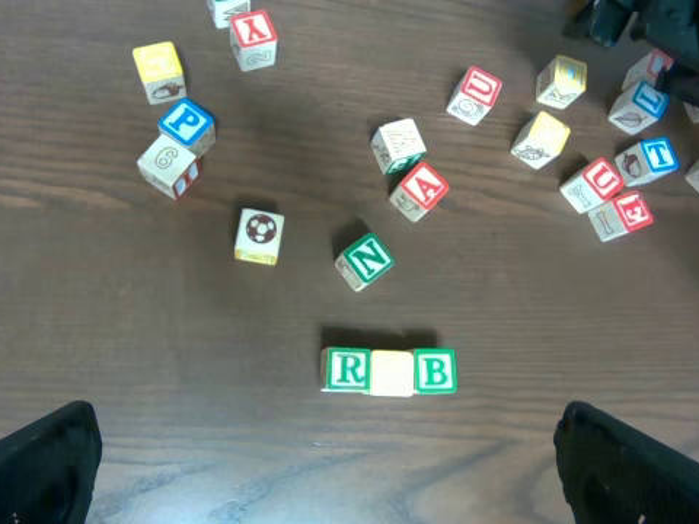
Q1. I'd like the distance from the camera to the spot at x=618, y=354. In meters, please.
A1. 0.396 m.

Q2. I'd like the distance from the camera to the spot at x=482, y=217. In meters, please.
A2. 0.400 m.

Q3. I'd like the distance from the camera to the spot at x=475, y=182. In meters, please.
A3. 0.407 m.

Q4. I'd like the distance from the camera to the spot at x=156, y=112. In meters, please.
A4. 0.361 m.

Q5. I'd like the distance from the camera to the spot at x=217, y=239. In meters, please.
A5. 0.348 m.

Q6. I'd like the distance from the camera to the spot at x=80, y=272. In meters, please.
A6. 0.322 m.

